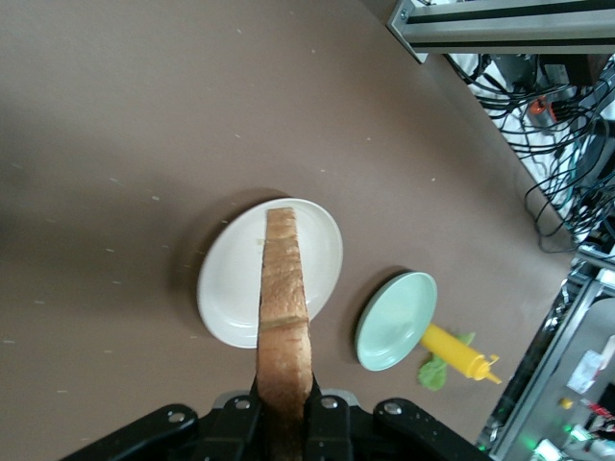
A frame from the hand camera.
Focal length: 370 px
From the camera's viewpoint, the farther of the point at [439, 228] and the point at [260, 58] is the point at [439, 228].
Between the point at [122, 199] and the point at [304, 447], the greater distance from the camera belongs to the point at [122, 199].
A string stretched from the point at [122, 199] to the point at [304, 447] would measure 31.2 cm.
